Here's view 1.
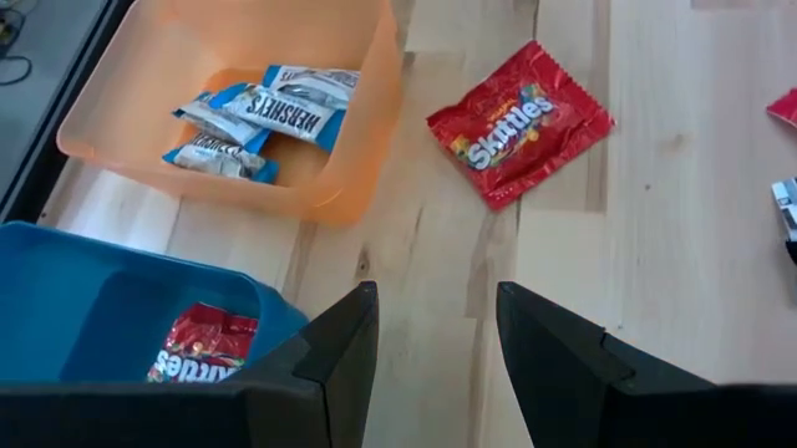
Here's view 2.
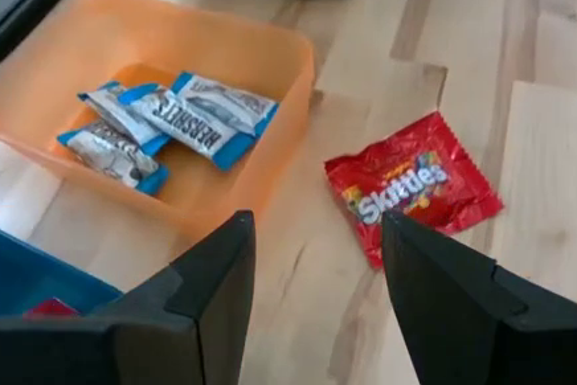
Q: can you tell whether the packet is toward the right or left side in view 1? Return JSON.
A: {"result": "left"}
